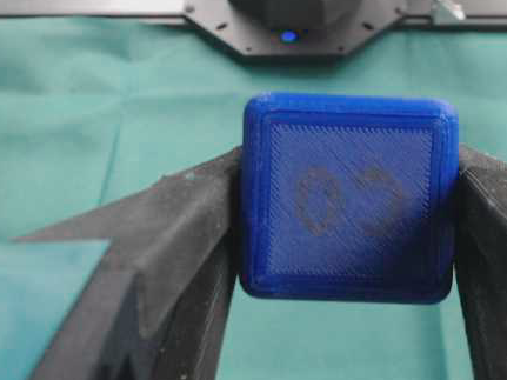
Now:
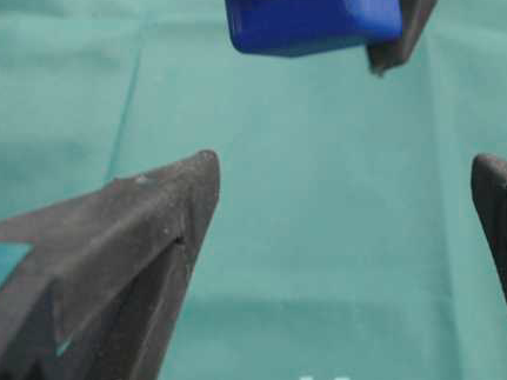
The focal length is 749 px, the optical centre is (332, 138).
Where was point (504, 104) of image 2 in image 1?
hidden
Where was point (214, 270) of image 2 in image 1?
hidden
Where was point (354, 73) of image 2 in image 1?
hidden
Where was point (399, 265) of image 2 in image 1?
[391, 362]
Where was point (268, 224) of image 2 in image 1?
[252, 318]
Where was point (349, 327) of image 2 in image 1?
out of view
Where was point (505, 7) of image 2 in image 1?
[497, 75]
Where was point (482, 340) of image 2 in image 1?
out of view
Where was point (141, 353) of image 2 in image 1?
on the gripper
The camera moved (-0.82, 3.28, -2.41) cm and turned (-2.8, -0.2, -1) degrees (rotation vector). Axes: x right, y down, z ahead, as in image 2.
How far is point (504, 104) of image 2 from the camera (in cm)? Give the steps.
Same point in image 1: hidden, so can't triangulate
Estimated depth ~ 58.5 cm
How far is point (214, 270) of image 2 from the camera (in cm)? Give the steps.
Same point in image 1: hidden, so can't triangulate
Estimated depth ~ 48.0 cm
